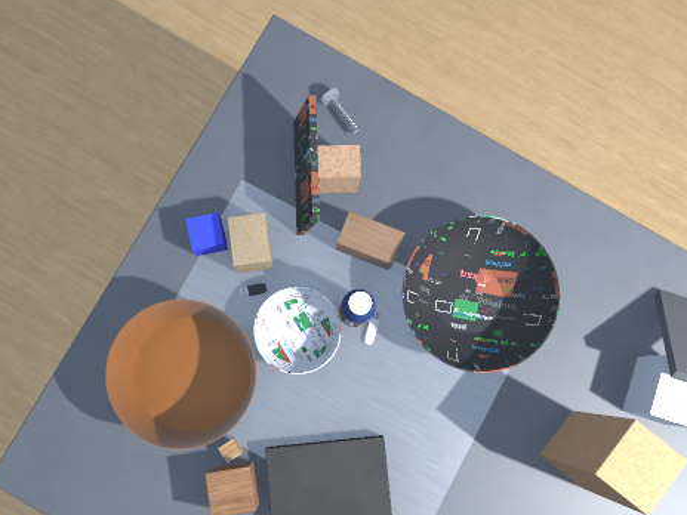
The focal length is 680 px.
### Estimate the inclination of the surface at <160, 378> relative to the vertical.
90°

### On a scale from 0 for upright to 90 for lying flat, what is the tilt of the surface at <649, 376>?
0°

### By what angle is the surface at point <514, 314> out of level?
39°

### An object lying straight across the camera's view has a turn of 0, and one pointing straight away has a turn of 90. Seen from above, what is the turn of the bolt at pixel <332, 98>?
55°

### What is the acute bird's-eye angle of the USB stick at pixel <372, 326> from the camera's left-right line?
74°

